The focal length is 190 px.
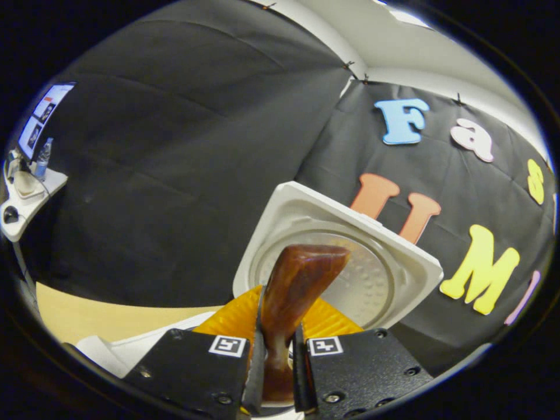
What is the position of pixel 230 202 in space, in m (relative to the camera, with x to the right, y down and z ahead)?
(-0.206, -0.035, 0.767)

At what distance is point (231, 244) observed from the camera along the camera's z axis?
0.693 meters

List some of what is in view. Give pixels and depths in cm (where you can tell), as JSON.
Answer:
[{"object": "dark wooden spoon", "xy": [295, 286], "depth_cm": 7.5}, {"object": "lid", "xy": [356, 256]}]

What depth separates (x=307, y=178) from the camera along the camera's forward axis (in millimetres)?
718

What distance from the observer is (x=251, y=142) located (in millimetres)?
725

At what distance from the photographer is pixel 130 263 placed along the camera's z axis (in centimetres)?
56.0

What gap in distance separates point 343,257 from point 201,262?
0.750 metres

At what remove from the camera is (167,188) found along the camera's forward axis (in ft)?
1.999

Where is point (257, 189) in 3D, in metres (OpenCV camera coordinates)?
(-0.092, -0.096, 0.764)

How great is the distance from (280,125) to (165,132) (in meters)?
0.489

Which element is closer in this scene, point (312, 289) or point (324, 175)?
point (312, 289)

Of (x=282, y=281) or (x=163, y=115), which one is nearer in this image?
(x=282, y=281)

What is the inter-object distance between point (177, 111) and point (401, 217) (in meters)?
0.904

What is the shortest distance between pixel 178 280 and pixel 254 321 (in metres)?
0.809

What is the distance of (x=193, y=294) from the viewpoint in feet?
2.180

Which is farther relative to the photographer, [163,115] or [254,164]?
[254,164]

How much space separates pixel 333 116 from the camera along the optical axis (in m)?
0.781

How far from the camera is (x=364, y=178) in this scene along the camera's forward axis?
2.119 ft
